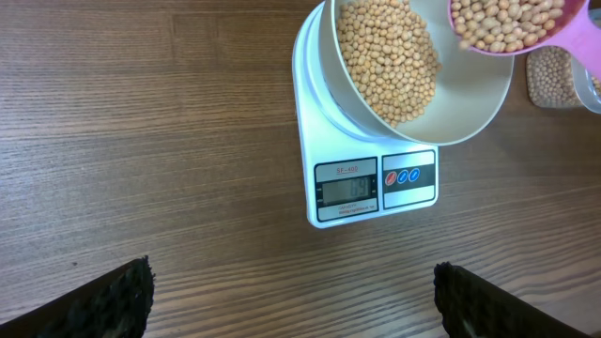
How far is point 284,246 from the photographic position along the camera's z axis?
11.29 inches

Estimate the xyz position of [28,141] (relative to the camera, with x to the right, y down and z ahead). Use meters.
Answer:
(-0.201, -0.021, 0.223)

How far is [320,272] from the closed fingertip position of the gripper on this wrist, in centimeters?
21.5

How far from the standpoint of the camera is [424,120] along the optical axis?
10.83 inches

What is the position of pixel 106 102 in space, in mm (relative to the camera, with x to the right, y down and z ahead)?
(-154, -53, 240)

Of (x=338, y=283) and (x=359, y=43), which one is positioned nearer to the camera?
(x=359, y=43)

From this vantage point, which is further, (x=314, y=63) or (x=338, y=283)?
(x=338, y=283)

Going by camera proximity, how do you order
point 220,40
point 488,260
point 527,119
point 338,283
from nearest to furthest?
point 220,40
point 338,283
point 488,260
point 527,119

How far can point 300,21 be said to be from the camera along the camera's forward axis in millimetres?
296

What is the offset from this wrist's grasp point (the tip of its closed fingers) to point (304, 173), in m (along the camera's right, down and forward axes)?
(0.004, -0.031, 0.182)

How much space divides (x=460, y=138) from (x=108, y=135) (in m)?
0.27

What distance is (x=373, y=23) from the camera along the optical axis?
254 millimetres

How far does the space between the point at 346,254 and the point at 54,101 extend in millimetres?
281

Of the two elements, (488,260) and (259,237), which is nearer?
(259,237)

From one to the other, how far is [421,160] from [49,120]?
0.33 metres

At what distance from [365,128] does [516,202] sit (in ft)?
0.93

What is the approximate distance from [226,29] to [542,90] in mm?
388

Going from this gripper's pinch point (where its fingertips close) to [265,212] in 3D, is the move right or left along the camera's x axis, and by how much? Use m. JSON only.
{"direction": "left", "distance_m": 0.032}

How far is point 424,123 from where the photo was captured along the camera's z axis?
0.27 metres

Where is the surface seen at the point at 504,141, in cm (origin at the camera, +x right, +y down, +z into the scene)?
(26.0, -3.7, 38.7)

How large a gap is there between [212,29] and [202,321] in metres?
0.26

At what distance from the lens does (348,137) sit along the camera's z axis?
284 mm

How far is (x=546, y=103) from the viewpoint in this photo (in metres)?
0.39

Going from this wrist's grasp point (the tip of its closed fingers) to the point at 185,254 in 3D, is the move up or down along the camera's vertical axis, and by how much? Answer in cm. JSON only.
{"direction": "down", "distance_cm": 3.8}

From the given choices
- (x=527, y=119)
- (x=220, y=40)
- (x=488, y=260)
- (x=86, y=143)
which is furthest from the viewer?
(x=527, y=119)

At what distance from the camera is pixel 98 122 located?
0.24 m

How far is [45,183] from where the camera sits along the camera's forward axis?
0.23m
